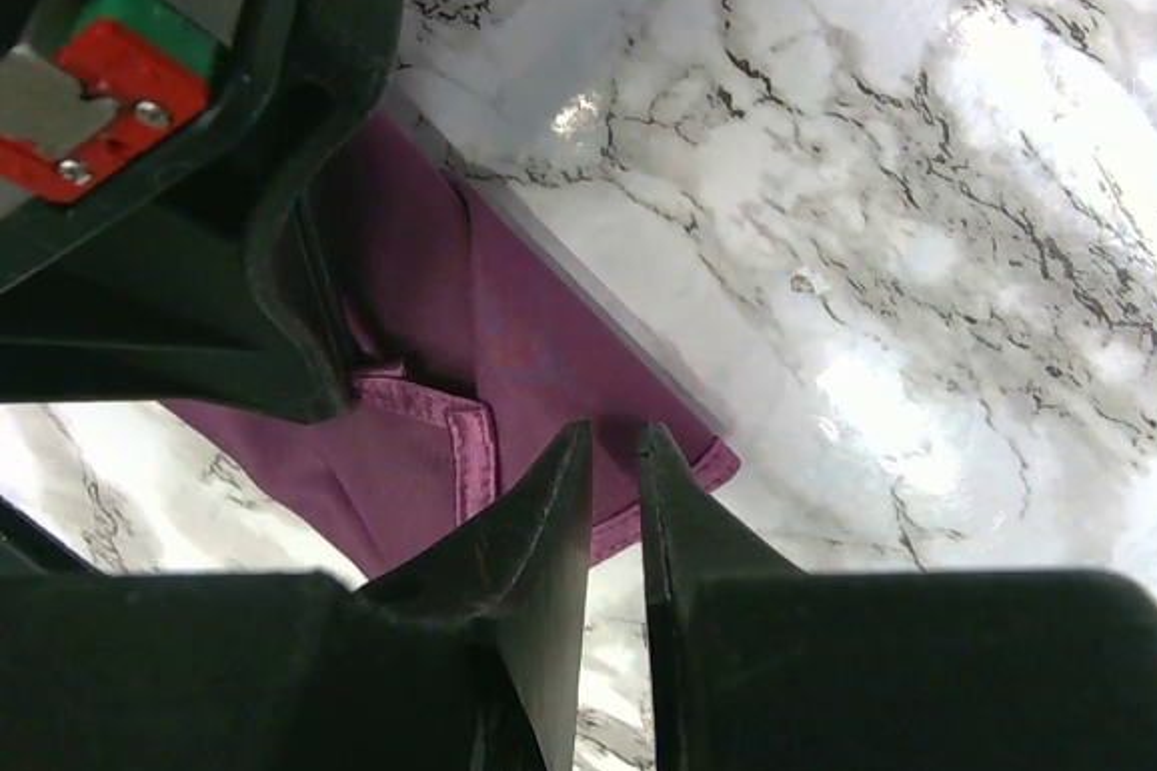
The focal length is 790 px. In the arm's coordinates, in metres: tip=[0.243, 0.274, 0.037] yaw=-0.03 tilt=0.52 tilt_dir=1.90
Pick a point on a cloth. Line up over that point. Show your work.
Cloth: pixel (483, 345)
Spot straight below the gripper: (629, 410)
Offset right in the image: about -0.029 m
Offset up in the image: about 0.013 m
Image right, in the arm's axes = (cos(yaw), sin(yaw)) = (cos(-0.03), sin(-0.03)) = (1.000, -0.030)
Image up, in the arm's axes = (-sin(yaw), cos(yaw)) = (0.030, 1.000)
Move = offset right * image right + offset up * image up = -0.029 * (1.000, -0.030) + 0.013 * (0.030, 1.000) = (-0.029, 0.014) m
Target = tip + move = (0.243, 0.274) + (-0.029, 0.014) = (0.214, 0.288) m
Distance to move = sqrt((-0.029)^2 + 0.014^2) = 0.032 m
Lined up before moving (within 0.02 m)? 0.032 >= 0.02, so no
